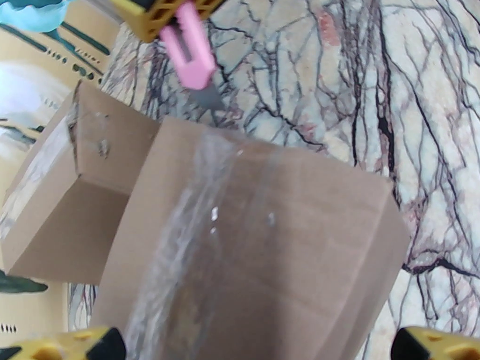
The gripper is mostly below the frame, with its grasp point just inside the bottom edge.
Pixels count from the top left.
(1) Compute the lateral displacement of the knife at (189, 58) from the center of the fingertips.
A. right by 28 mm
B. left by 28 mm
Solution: B. left by 28 mm
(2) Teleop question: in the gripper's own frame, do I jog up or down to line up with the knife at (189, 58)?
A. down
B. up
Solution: B. up
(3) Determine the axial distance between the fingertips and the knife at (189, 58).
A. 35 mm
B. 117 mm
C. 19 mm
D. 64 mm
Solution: B. 117 mm
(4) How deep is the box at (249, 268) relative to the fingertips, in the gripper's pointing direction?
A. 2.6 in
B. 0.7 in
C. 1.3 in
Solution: C. 1.3 in
